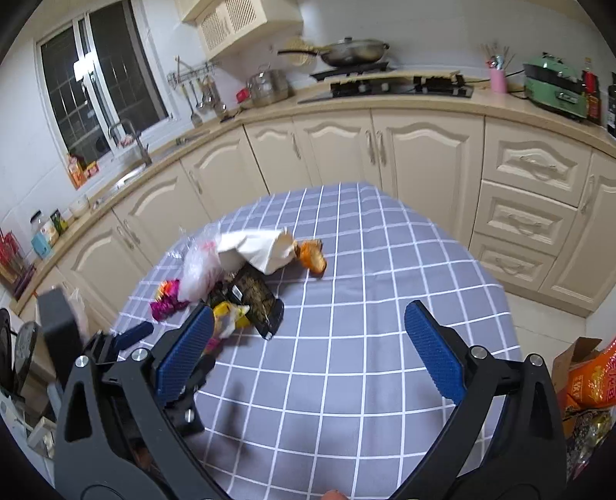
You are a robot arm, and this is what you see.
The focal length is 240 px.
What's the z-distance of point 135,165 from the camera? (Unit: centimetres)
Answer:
127.0 cm, roughly.
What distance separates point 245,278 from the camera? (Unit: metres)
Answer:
Point 245,278 sits about 0.277 m away.
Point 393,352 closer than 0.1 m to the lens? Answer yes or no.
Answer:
No.
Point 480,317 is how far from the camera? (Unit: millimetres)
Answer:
I'd say 176 mm.
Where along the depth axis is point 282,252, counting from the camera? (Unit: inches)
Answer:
Point 282,252 sits about 10.5 in away.
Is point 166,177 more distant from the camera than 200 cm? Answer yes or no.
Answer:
No.
